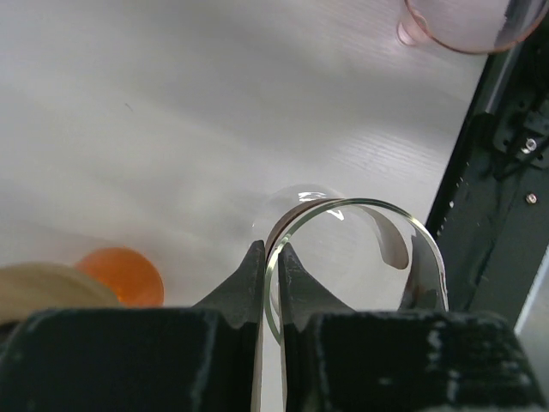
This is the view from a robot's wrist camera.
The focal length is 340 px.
I'm wondering how far the point at (168,214) is from the point at (324,296). (Unit: mm)
Approximately 257 millimetres

Which object has the greater depth, the point at (324,296) or the point at (505,154)?
The point at (505,154)

At what distance from the camera does the point at (168,214) appear? (Unit: mm)
Approximately 316 millimetres

Does the point at (112,200) fall at a range of less than 140 millimetres from the camera?
No

depth from camera for the point at (55,245)
(Unit: mm)
Approximately 311 millimetres

